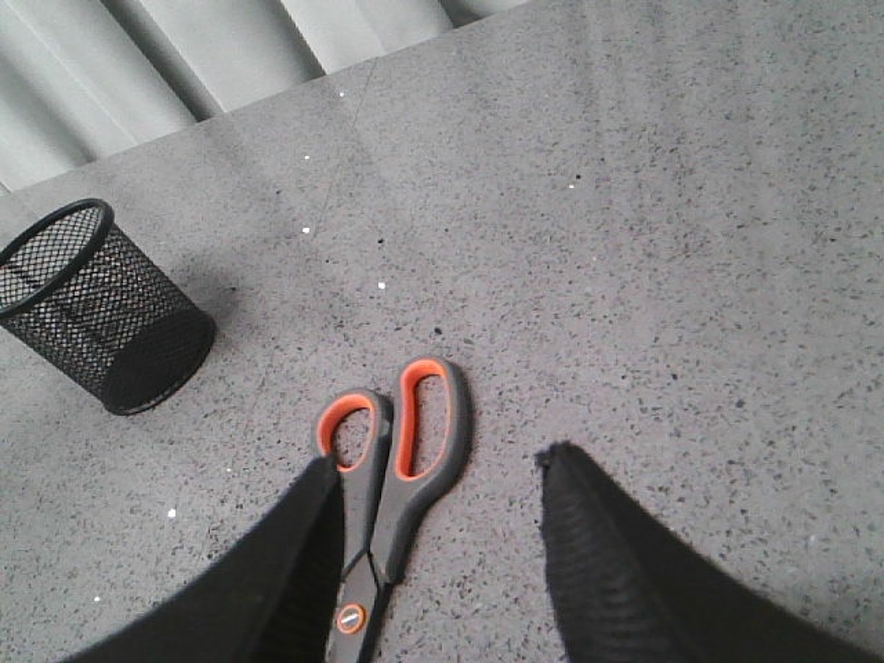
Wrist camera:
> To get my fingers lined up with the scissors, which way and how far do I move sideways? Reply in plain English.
Maybe 0.9 inches left.
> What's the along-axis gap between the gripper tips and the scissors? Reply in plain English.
The scissors: 5.3 inches.
